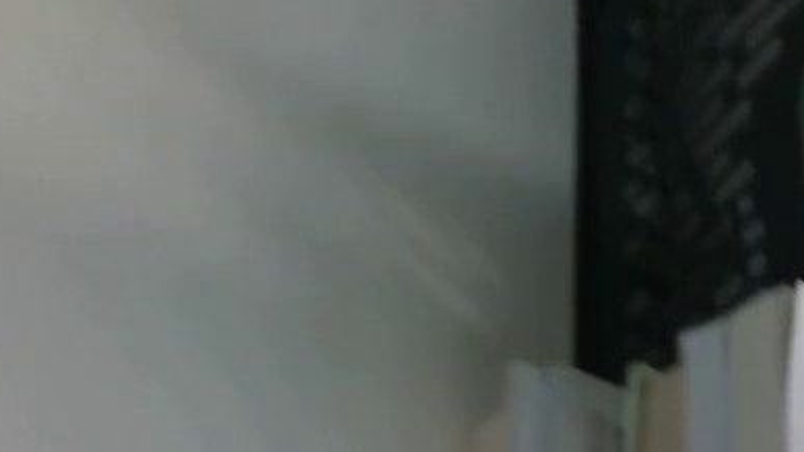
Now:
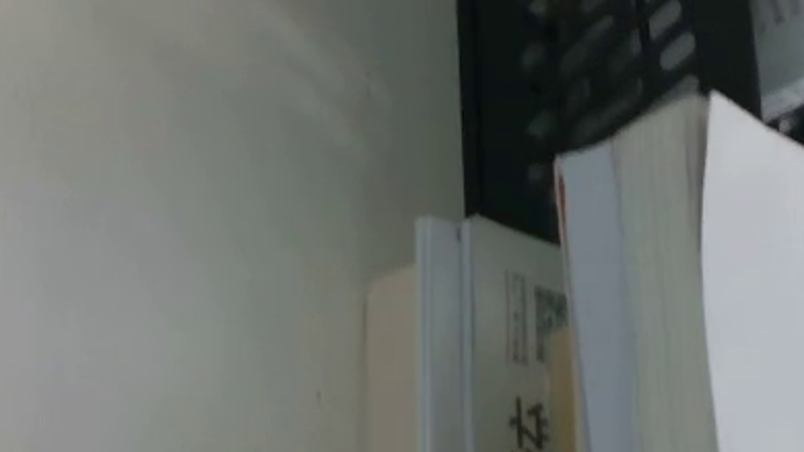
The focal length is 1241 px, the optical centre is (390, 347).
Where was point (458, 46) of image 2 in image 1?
[575, 244]
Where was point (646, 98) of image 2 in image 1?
[724, 274]
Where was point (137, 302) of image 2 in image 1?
[269, 415]
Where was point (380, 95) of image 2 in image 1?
[498, 276]
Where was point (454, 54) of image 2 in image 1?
[571, 250]
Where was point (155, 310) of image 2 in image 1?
[284, 423]
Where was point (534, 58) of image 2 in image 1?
[636, 250]
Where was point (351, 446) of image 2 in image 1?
out of view
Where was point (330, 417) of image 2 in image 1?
out of view
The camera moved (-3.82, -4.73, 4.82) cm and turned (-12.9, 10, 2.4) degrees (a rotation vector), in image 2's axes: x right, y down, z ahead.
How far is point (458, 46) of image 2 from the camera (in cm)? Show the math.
Match in image 1: (575, 244)
Lens distortion: small
Corrected for the turn = (575, 244) rotated by (12.9, -10, -2.4) degrees = (349, -49)
Parallax in x = 349 - 458 = -109 px
Pixels from centre = 349 - 390 = -41 px
Depth = (focal length * move right - pixels from centre * move ahead) / parallax = (1241 * (-3.82) - (-41) * 4.82) / (-109) = (-4740.62 - (-197.62)) / (-109) = -4543 / (-109) = 41.7 cm
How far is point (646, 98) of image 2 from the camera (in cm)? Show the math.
Match in image 1: (724, 274)
Lens distortion: small
Corrected for the turn = (724, 274) rotated by (12.9, -10, -2.4) degrees = (499, -19)
Parallax in x = 499 - 646 = -147 px
Pixels from centre = 499 - 390 = 109 px
Depth = (focal length * move right - pixels from centre * move ahead) / parallax = (1241 * (-3.82) - 109 * 4.82) / (-147) = (-4740.62 - 525.38) / (-147) = -5266 / (-147) = 35.8 cm
